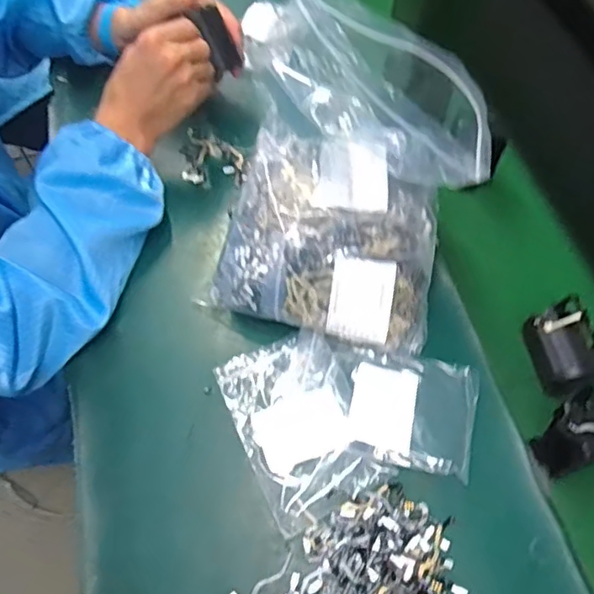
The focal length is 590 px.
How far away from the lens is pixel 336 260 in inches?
18.15

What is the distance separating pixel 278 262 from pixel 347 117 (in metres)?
0.123

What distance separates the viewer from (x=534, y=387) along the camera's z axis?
0.495m

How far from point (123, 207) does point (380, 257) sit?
0.234m

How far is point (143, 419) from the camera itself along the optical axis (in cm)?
48.3

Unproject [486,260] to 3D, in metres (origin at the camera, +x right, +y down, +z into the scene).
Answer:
(0.184, -0.036, 0.575)

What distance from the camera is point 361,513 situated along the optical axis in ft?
1.406

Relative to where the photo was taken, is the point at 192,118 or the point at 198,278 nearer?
the point at 198,278

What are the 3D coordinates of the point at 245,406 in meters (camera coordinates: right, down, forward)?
(-0.042, 0.089, 0.479)

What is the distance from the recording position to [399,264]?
471 millimetres

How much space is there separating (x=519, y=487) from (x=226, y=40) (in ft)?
1.670

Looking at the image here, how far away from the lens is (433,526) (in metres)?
0.428

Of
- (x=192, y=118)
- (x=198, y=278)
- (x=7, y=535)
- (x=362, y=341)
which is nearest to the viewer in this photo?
(x=362, y=341)

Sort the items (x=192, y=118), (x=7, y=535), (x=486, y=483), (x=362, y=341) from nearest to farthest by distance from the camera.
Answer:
(x=486, y=483) → (x=362, y=341) → (x=192, y=118) → (x=7, y=535)

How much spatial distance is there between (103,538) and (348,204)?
30.9 cm

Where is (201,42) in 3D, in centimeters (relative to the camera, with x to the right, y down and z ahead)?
(-9.1, -24.2, 56.4)

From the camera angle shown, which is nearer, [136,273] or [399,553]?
[399,553]

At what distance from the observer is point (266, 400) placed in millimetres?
480

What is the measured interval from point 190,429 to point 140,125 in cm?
28.0

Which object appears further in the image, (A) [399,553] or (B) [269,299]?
(B) [269,299]

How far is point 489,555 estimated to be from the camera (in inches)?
16.51

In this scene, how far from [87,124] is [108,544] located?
13.73 inches

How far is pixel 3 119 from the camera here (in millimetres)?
963
